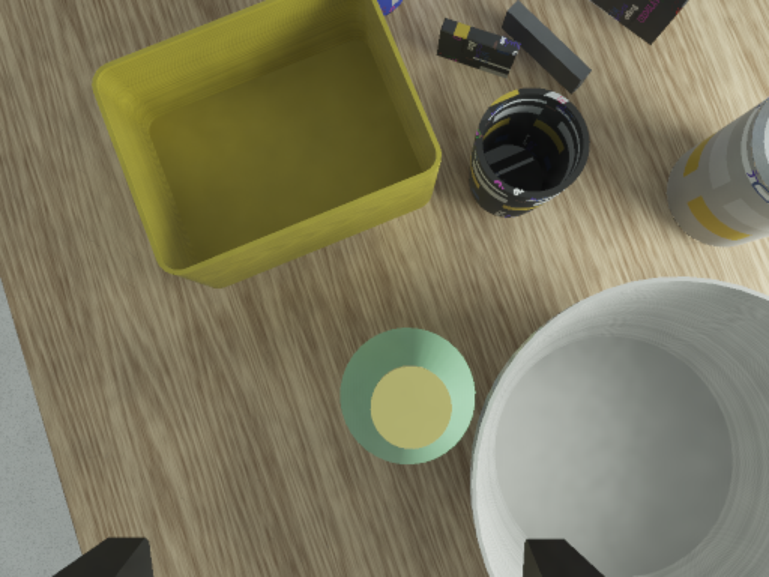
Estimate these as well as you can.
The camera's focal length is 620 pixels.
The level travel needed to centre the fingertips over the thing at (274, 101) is 181 mm.
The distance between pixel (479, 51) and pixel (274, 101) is 146 mm.
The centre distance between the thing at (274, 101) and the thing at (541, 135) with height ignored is 154 mm.
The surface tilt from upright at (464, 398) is 25 degrees.
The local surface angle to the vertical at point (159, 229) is 0 degrees.
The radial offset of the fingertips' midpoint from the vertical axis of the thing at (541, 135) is 179 mm.
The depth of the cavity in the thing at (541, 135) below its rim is 75 mm.
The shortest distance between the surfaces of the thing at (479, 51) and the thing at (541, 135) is 43 mm.
